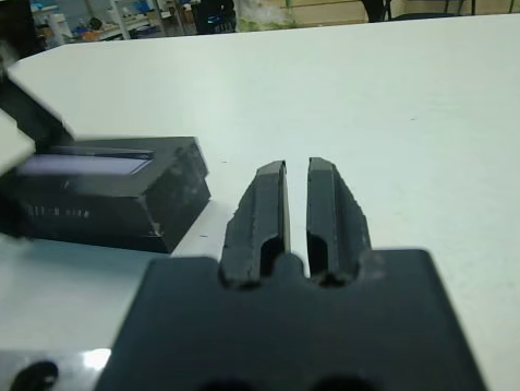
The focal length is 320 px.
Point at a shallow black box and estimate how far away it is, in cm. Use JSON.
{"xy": [142, 209], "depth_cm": 15.0}
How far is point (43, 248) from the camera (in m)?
0.181
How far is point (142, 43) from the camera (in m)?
0.690
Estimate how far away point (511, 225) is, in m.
0.160
